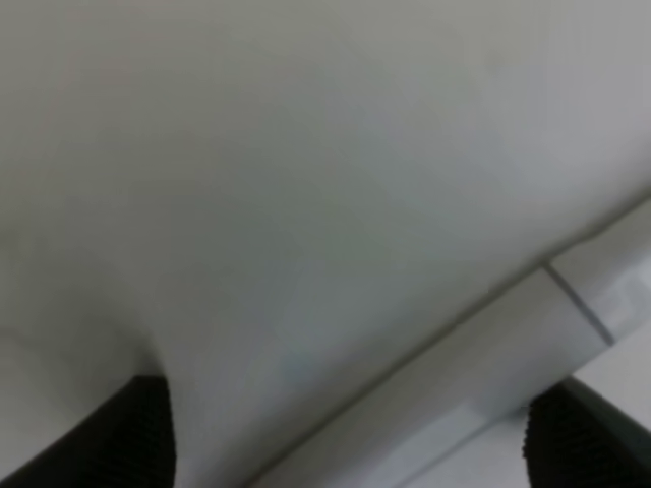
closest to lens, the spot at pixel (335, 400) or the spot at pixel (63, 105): the spot at pixel (63, 105)
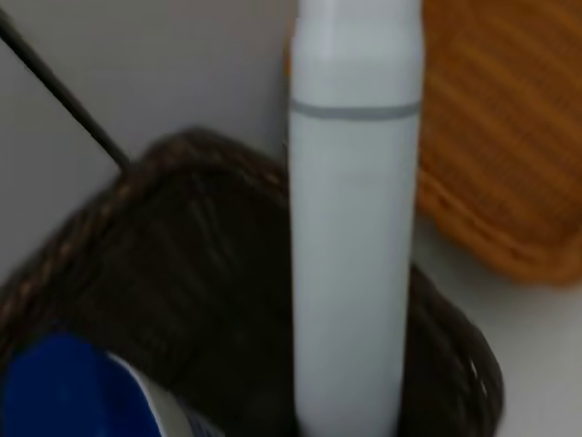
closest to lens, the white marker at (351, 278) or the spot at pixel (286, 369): the white marker at (351, 278)
